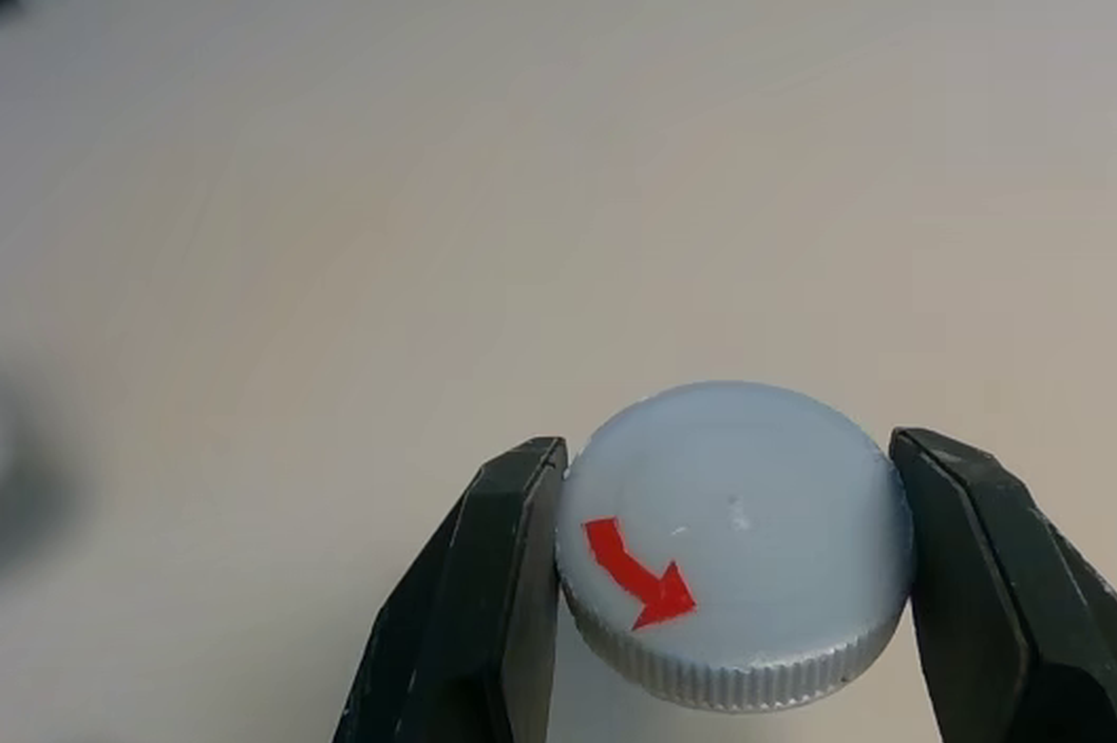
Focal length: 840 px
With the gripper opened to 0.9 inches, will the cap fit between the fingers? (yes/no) no
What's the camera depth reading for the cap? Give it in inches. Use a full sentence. As far as I can tell, the cap is 4.4 inches from the camera.
